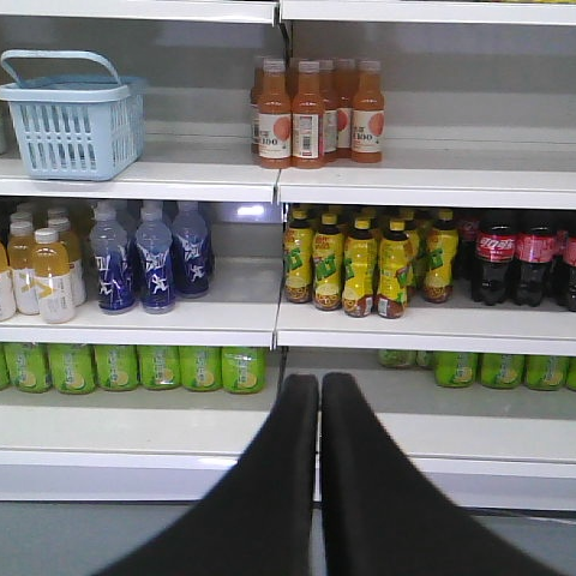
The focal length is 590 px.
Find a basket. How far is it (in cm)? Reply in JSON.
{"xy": [72, 114], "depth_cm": 97.7}
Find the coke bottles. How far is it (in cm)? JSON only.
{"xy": [561, 258], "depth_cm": 127.9}
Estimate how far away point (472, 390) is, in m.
1.44
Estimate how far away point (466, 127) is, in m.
1.35
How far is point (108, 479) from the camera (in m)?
1.27
